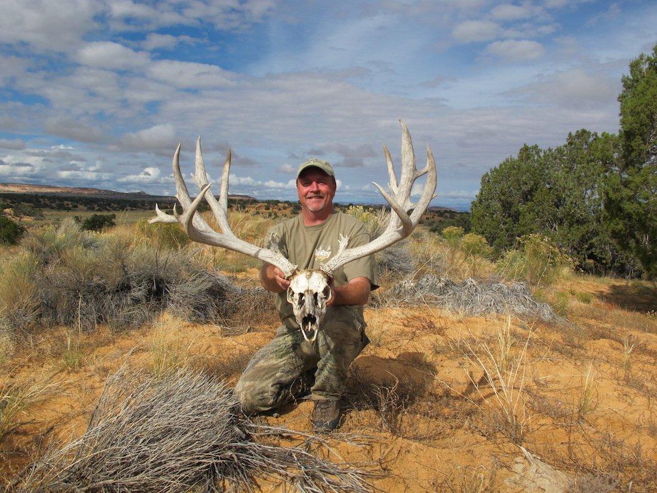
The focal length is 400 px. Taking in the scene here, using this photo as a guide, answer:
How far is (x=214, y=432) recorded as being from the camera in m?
2.67

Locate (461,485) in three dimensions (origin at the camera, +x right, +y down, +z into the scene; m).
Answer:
(0.82, 1.48, 2.49)

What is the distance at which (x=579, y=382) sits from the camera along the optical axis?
167 inches

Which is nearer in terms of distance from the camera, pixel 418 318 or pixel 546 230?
pixel 418 318

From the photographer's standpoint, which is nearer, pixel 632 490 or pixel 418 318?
pixel 632 490

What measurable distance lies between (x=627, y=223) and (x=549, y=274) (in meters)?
3.04

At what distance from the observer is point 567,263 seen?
593 inches

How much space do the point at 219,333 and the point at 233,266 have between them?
2.90 metres

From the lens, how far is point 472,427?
3.20 m

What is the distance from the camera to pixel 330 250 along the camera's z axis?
11.3ft

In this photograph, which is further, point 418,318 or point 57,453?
point 418,318

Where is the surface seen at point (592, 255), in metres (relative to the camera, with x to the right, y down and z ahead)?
(11.95, 0.41, 18.17)

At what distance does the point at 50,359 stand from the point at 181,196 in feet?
8.08

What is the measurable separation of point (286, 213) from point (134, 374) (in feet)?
65.8

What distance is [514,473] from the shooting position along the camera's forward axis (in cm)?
269

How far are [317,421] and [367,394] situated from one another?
67cm

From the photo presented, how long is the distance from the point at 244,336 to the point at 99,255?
2.69 m

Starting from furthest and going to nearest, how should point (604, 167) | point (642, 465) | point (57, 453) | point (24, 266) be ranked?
point (604, 167) > point (24, 266) > point (642, 465) > point (57, 453)

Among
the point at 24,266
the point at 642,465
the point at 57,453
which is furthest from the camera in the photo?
the point at 24,266

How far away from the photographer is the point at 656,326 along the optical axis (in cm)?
749

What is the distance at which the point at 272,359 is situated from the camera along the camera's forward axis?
3375 millimetres

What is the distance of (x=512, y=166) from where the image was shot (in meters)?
19.4

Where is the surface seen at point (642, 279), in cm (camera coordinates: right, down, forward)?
(1263, 135, 1619)
